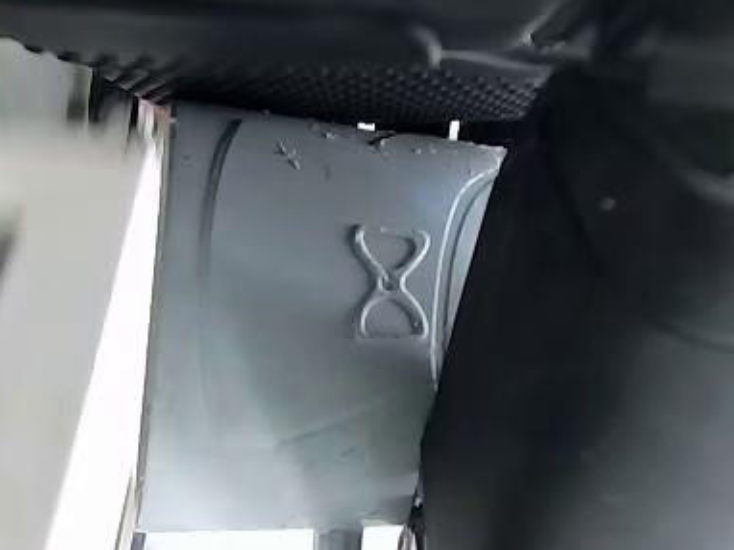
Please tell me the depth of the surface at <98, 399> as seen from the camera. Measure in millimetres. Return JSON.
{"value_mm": 288}
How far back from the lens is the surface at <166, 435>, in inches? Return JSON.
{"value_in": 3.0}
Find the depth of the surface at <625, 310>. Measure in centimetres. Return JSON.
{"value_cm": 4.7}
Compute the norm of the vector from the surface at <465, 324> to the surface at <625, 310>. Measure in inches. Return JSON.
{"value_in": 0.7}
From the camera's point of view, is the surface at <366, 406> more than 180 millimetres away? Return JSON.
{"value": false}
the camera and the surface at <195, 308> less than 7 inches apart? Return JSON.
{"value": true}
